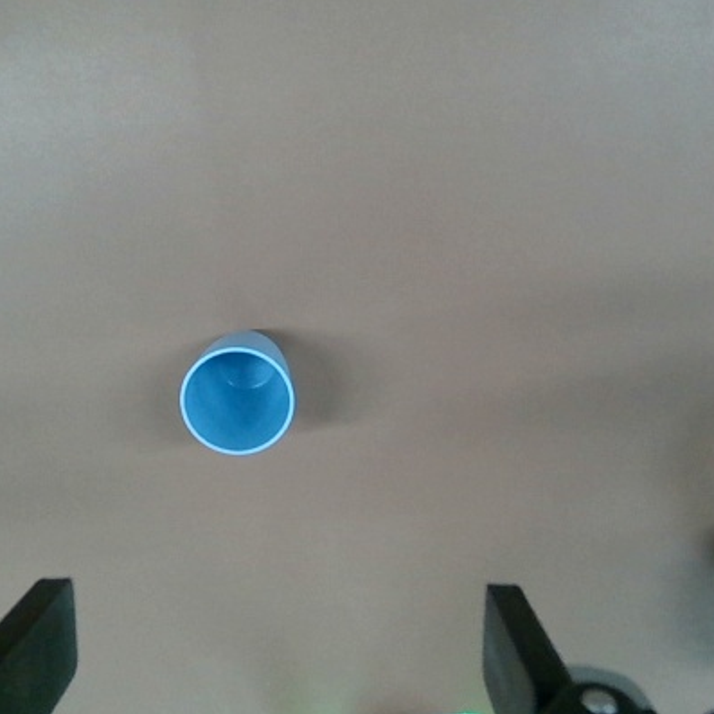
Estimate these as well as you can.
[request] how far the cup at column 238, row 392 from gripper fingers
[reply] 42.0 cm.
